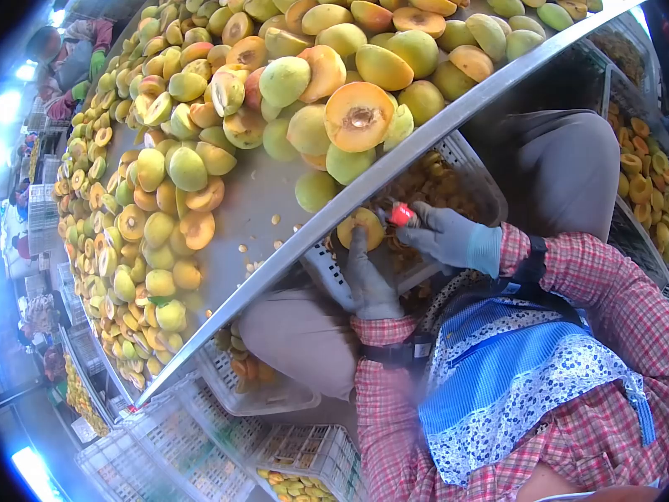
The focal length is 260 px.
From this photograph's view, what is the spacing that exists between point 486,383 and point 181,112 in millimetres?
514

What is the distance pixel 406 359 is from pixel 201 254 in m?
0.351

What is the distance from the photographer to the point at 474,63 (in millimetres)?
190

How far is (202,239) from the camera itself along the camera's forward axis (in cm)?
33.3

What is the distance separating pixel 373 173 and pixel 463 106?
116 millimetres

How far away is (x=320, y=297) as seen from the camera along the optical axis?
369 mm

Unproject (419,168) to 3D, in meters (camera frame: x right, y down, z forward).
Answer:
(0.175, -0.172, 0.497)

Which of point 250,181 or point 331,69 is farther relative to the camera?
point 250,181

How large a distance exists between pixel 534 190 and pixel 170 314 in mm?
605

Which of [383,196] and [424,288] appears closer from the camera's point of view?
[383,196]

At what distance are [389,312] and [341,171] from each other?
0.619 ft

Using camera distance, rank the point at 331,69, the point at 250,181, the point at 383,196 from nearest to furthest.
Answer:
1. the point at 331,69
2. the point at 250,181
3. the point at 383,196

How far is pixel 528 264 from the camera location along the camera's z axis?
0.238m

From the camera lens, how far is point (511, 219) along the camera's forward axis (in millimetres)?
351

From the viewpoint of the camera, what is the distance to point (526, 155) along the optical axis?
27.9cm

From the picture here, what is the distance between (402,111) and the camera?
0.703 feet

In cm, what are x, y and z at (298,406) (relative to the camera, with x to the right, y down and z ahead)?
(-8.8, 36.1, 51.8)

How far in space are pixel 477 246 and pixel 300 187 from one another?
21.1 cm

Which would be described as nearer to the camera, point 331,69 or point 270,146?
point 331,69

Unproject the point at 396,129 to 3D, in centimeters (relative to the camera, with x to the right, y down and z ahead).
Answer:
(5.7, -11.3, 21.6)

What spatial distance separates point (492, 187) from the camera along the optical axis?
0.356 metres

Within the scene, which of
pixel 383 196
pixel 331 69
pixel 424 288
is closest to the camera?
pixel 331 69

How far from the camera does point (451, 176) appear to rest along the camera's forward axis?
46.6 cm
